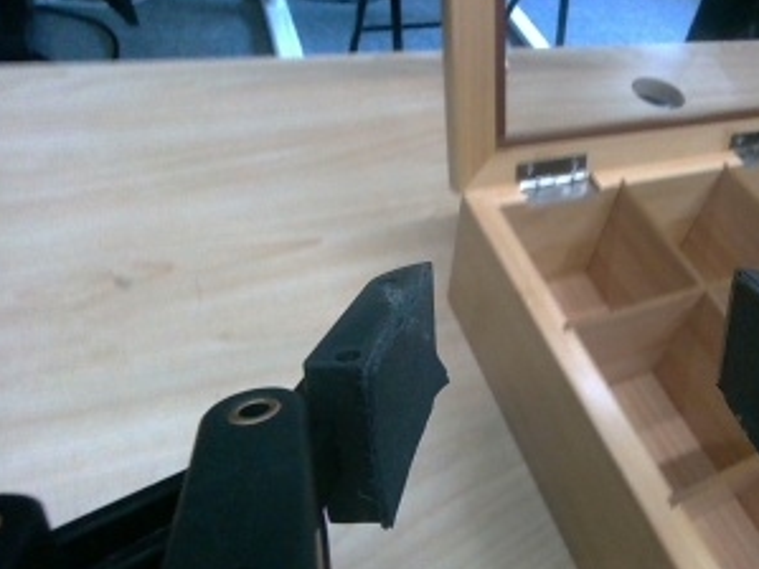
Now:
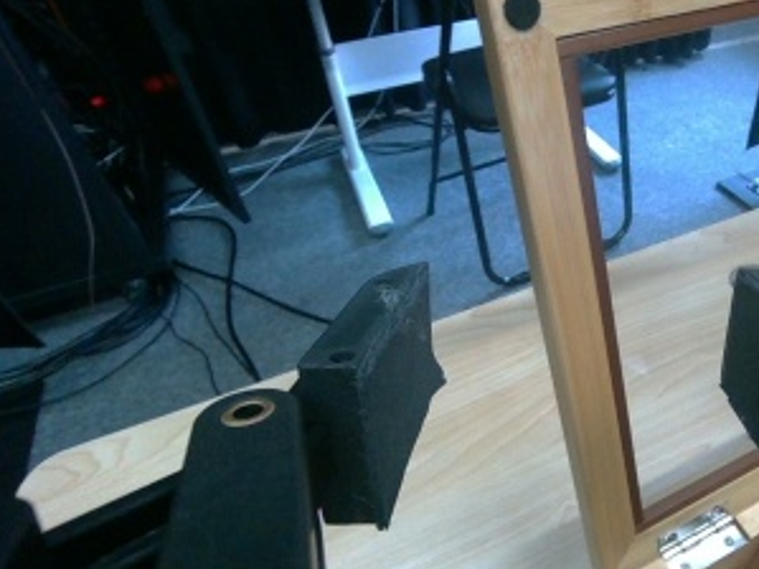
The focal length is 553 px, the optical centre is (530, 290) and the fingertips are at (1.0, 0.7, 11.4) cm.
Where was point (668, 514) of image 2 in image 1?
[529, 143]
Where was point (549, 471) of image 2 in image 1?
[426, 181]
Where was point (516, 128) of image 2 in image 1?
out of view
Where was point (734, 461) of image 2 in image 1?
[605, 122]
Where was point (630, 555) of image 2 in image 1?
[488, 169]
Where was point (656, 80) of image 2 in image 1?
out of view
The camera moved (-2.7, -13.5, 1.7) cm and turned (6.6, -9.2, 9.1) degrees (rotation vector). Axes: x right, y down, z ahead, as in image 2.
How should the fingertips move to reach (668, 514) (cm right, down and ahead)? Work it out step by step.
In image 1: (529, 143)
Lens distortion: small
With the camera's turn undone = (529, 143) rotated by (-6.6, 9.2, -9.1) degrees = (599, 203)
Shift in y = 203 - 514 = -311 px
Pixels from centre = 203 - 290 = -87 px
Depth = (focal length * move down - pixels from centre * move ahead) / shift = (553 * (-13.5) - (-87) * 1.7) / (-311) = (-7465.5 - (-147.9)) / (-311) = -7317.6 / (-311) = 23.5 cm
Right of the camera = (x - centre x) * depth / focal length = (668 - 530) * 23.5 / 553 = 5.9 cm
Down from the camera = (y - centre y) * depth / focal length = (514 - 290) * 23.5 / 553 = 9.5 cm
From the fingertips = (right, down, depth) - fingertips = (5.9, 9.5, 23.5) - (1.0, 0.7, 11.4) = (4.9, 8.8, 12.1) cm
If I closed now, would that point be between the fingertips? no
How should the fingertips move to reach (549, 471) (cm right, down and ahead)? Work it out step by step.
In image 1: (426, 181)
Lens distortion: small
With the camera's turn undone = (426, 181) rotated by (-6.6, 9.2, -9.1) degrees = (506, 257)
Shift in y = 257 - 471 = -214 px
Pixels from centre = 257 - 290 = -33 px
Depth = (focal length * move down - pixels from centre * move ahead) / shift = (553 * (-13.5) - (-33) * 1.7) / (-214) = (-7465.5 - (-56.1)) / (-214) = -7409.4 / (-214) = 34.6 cm
Right of the camera = (x - centre x) * depth / focal length = (549 - 530) * 34.6 / 553 = 1.2 cm
Down from the camera = (y - centre y) * depth / focal length = (471 - 290) * 34.6 / 553 = 11.3 cm
From the fingertips = (right, down, depth) - fingertips = (1.2, 11.3, 34.6) - (1.0, 0.7, 11.4) = (0.2, 10.6, 23.2) cm
If I closed now, would that point be between the fingertips? no
